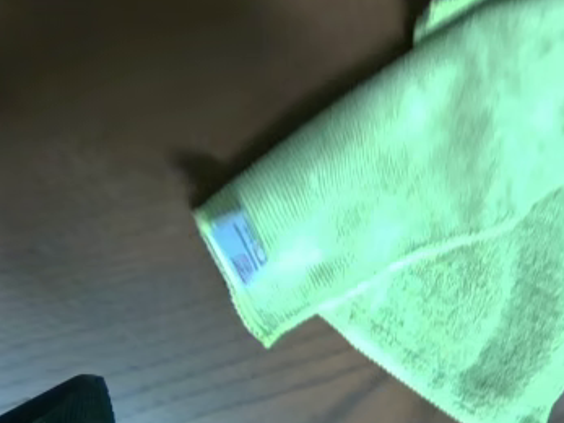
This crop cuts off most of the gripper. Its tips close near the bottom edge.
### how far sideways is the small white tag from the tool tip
Left: 1.6 in.

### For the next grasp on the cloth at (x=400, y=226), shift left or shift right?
Right.

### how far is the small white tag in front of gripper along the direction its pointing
3.7 in.

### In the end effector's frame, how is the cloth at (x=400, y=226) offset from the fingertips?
Right: 0.9 in; down: 1.2 in; forward: 5.2 in.

